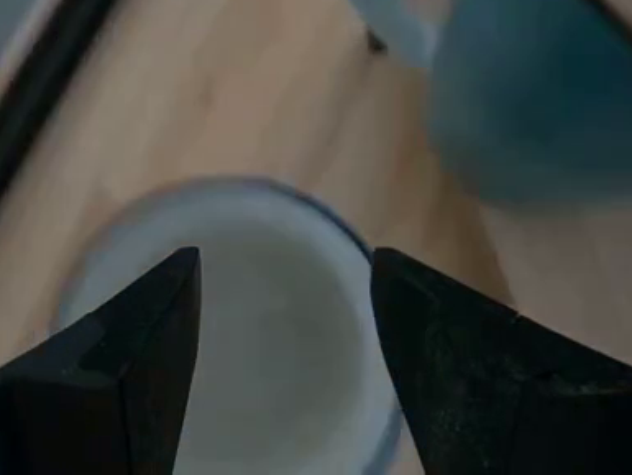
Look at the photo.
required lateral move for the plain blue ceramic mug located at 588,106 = right
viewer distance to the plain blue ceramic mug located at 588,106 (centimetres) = 10.0
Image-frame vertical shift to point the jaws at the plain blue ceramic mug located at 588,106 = up
